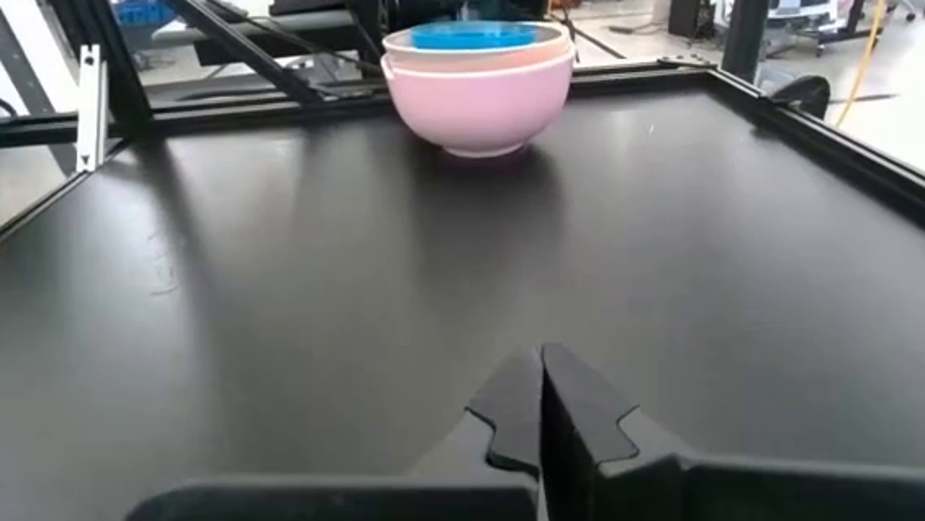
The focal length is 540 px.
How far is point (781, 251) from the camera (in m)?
0.342
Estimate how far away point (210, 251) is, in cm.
38.9
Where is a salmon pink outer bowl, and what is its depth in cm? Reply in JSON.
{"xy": [478, 100], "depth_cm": 44.5}
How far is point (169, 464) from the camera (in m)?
0.232
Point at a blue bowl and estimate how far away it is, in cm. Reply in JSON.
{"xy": [473, 36], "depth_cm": 52.1}
